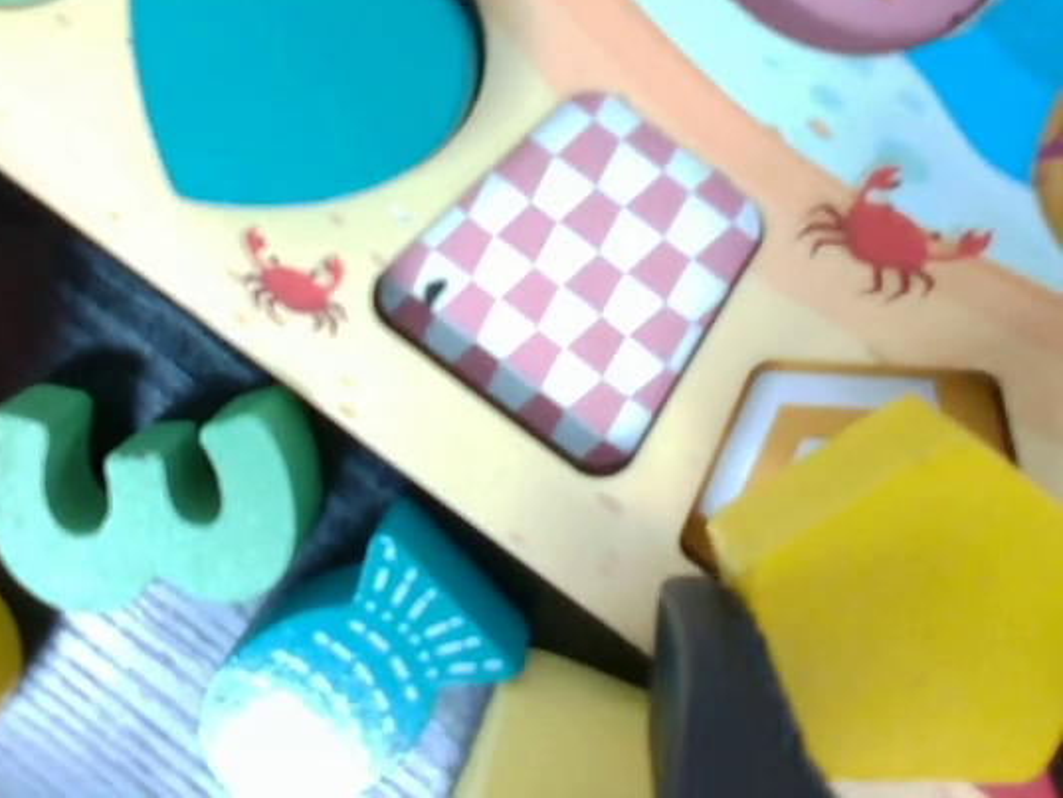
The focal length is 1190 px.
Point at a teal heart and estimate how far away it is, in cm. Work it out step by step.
Location: (307, 64)
Edges: (133, 28), (480, 28)
Size in the image = 480 − 133 = 347 px
Real size ≈ 2.6 cm
Depth = focal length × real size ÷ size in the image = 1190 × 2.6 ÷ 347 = 8.9 cm
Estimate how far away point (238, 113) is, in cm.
9.1
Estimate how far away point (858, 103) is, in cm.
9.0
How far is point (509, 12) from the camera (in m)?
0.091
